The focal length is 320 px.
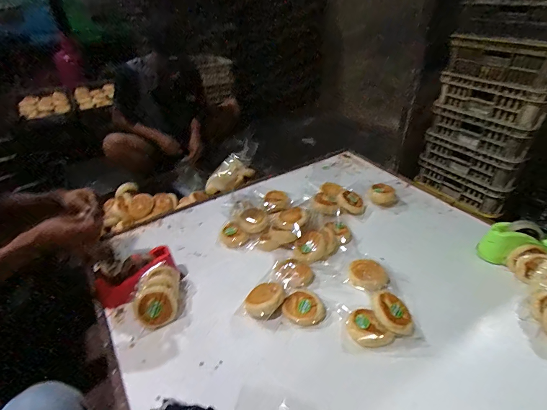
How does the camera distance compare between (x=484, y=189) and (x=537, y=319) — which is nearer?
(x=537, y=319)

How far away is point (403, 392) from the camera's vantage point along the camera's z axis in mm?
624

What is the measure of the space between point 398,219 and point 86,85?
2.296 m

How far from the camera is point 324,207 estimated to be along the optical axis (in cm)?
101.5

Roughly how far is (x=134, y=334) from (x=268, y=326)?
0.324 metres

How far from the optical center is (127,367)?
69.3 cm

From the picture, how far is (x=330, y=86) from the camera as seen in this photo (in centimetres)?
212.7

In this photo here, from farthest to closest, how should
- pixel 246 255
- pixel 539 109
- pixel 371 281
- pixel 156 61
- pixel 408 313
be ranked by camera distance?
pixel 156 61 > pixel 539 109 > pixel 246 255 > pixel 371 281 > pixel 408 313

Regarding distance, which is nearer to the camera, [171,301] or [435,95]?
[171,301]

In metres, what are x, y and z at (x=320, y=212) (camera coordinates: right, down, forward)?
(0.151, 0.025, 1.016)

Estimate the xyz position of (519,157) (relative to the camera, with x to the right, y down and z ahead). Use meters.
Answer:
(0.927, -0.181, 1.191)

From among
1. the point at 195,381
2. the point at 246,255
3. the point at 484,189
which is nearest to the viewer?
the point at 195,381

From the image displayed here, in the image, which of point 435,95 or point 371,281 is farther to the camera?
point 435,95

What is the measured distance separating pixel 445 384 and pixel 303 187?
2.768ft

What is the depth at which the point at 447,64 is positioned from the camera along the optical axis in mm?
1284

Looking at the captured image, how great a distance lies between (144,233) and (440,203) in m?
1.071

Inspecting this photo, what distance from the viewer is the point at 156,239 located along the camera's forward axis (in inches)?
41.64

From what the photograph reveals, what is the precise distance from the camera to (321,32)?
2.081 meters

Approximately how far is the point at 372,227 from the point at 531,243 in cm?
42.1

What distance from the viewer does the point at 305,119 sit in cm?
232.9

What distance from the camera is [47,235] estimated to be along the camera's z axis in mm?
719

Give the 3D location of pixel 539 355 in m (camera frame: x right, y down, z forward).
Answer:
(0.576, 0.326, 0.685)

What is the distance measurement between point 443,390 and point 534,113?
0.991 meters
